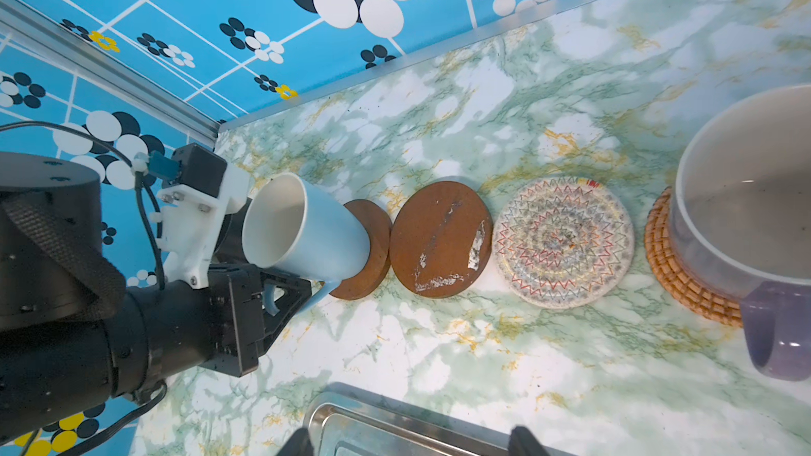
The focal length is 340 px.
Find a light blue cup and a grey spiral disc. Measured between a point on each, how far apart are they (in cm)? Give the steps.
Light blue cup: pixel (310, 237), depth ≈ 28.8 cm
Grey spiral disc: pixel (563, 242), depth ≈ 27.6 cm
Difference across the image ≈ 20.5 cm
Depth difference = 28.8 − 27.6 = 1.2 cm
Straight-line distance = √(difference across the image² + depth difference²) = √(20.5² + 1.2²) = 20.5 cm
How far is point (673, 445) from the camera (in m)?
0.22
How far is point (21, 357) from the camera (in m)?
0.16
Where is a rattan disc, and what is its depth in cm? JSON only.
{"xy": [673, 269], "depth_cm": 23.6}
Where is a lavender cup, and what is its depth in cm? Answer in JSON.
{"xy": [786, 184], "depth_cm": 20.5}
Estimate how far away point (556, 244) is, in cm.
27.8
